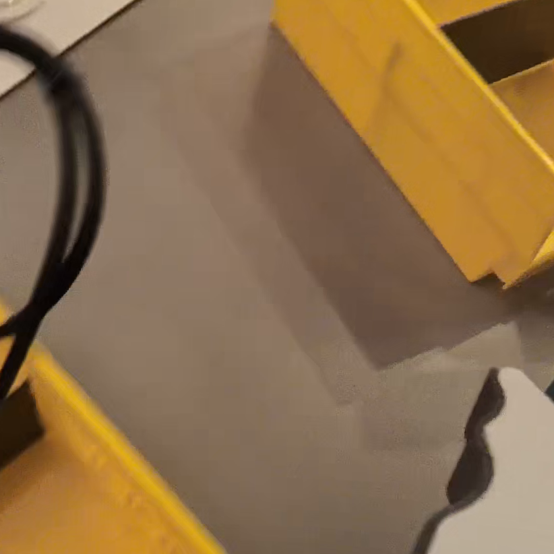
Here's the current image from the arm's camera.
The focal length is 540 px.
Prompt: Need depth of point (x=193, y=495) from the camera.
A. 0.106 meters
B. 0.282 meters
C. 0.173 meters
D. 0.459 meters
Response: B. 0.282 meters

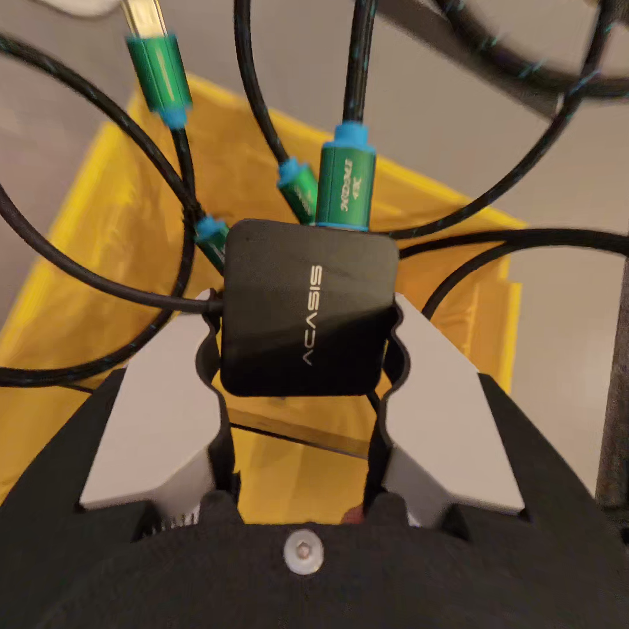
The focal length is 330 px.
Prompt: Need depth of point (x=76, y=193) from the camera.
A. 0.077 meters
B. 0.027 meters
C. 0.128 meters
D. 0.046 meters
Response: C. 0.128 meters

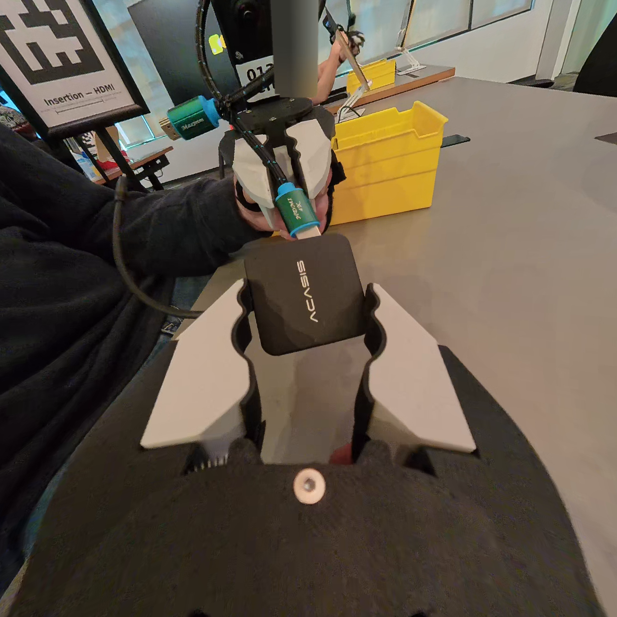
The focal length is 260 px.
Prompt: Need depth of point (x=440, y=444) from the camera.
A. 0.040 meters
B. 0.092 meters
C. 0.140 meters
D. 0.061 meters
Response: D. 0.061 meters

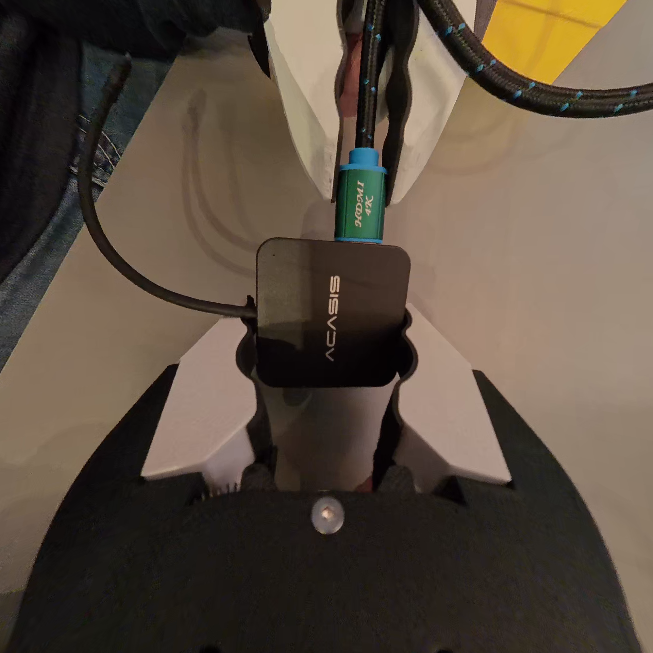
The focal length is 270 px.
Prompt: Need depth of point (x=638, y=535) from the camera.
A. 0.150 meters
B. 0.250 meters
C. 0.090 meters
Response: A. 0.150 meters

